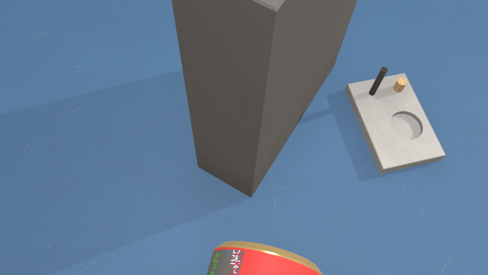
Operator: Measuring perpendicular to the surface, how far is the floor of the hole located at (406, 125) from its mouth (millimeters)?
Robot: 4 mm
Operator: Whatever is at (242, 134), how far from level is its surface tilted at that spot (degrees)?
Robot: 90 deg
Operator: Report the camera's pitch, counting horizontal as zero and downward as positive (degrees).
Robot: 63 deg
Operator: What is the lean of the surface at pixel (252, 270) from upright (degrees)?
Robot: 75 deg
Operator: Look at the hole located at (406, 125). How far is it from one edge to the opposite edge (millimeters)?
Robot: 25 mm
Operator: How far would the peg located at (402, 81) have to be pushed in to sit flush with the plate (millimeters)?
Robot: 10 mm
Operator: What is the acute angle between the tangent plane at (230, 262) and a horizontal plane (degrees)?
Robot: 38 deg
